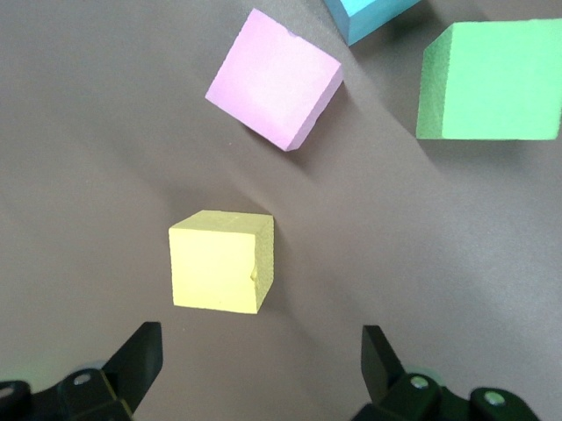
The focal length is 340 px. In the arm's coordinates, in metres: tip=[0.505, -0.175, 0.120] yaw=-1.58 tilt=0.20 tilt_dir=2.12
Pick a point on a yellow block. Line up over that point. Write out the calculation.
Yellow block: pixel (221, 260)
Going straight down, the gripper lands at: (296, 259)
Offset right in the picture ≈ -0.043 m
Offset up in the picture ≈ 0.017 m
Picture right, in the arm's axes = (cos(yaw), sin(yaw)) = (cos(-1.58), sin(-1.58)) = (-0.009, -1.000)
Picture up, in the arm's axes = (-sin(yaw), cos(yaw)) = (1.000, -0.009)
Move = offset right × picture right + offset up × picture up = -0.043 × (-0.009, -1.000) + 0.017 × (1.000, -0.009) = (0.017, 0.043) m
New position = tip + move = (0.505, -0.175) + (0.017, 0.043) = (0.522, -0.132) m
Length of the move = √(0.017² + 0.043²) = 0.046 m
Already lined up (within 0.02 m)? 0.046 ≥ 0.02, so no
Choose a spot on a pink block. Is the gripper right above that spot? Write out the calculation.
Pink block: pixel (274, 79)
Going straight down, the gripper lands at: (296, 259)
Offset right in the picture ≈ -0.003 m
Offset up in the picture ≈ 0.133 m
Picture right, in the arm's axes = (cos(yaw), sin(yaw)) = (cos(-1.58), sin(-1.58)) = (-0.009, -1.000)
Picture up, in the arm's axes = (-sin(yaw), cos(yaw)) = (1.000, -0.009)
Move = offset right × picture right + offset up × picture up = -0.003 × (-0.009, -1.000) + 0.133 × (1.000, -0.009) = (0.133, 0.002) m
New position = tip + move = (0.505, -0.175) + (0.133, 0.002) = (0.638, -0.173) m
Length of the move = √(0.133² + 0.002²) = 0.133 m
Lined up (within 0.02 m)? 0.133 ≥ 0.02, so no
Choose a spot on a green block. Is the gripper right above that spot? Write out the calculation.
Green block: pixel (489, 81)
Going straight down, the gripper lands at: (296, 259)
Offset right in the picture ≈ 0.115 m
Offset up in the picture ≈ 0.126 m
Picture right, in the arm's axes = (cos(yaw), sin(yaw)) = (cos(-1.58), sin(-1.58)) = (-0.009, -1.000)
Picture up, in the arm's axes = (-sin(yaw), cos(yaw)) = (1.000, -0.009)
Move = offset right × picture right + offset up × picture up = 0.115 × (-0.009, -1.000) + 0.126 × (1.000, -0.009) = (0.125, -0.116) m
New position = tip + move = (0.505, -0.175) + (0.125, -0.116) = (0.630, -0.291) m
Length of the move = √(0.125² + (-0.116)²) = 0.171 m
Lined up (within 0.02 m)? 0.171 ≥ 0.02, so no
